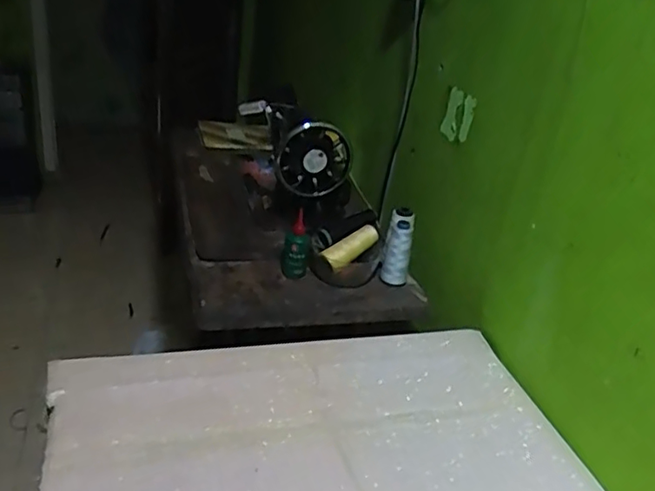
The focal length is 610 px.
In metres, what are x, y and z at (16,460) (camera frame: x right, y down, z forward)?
(-0.759, 0.526, 1.488)

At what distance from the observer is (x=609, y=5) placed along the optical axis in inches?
25.86

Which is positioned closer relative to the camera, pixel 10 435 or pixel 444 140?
pixel 444 140

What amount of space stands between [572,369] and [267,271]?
0.491 meters

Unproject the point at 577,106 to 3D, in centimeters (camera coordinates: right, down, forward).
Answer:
(29.6, -16.5, 72.2)

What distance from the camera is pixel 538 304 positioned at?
2.656ft

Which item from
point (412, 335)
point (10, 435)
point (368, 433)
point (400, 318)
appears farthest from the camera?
point (10, 435)

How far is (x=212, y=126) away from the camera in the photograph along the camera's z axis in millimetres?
1571

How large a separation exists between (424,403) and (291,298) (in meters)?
0.300

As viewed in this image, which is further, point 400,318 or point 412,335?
point 400,318

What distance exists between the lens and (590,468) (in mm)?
718

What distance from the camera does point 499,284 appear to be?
0.880 m

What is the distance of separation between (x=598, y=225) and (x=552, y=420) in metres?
0.264

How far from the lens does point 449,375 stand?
2.727 ft

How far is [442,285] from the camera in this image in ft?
3.284

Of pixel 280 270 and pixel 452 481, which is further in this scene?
pixel 280 270

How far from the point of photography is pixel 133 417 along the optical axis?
2.342ft

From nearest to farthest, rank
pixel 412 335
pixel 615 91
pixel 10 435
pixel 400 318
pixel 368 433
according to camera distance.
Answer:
pixel 615 91
pixel 368 433
pixel 412 335
pixel 400 318
pixel 10 435

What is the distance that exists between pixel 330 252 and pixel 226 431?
0.377 meters

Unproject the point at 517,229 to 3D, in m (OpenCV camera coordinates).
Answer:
(0.263, -0.022, 0.845)

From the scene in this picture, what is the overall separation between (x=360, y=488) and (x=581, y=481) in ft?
0.845

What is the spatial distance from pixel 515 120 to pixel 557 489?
480 mm

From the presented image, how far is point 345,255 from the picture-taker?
101.3 cm
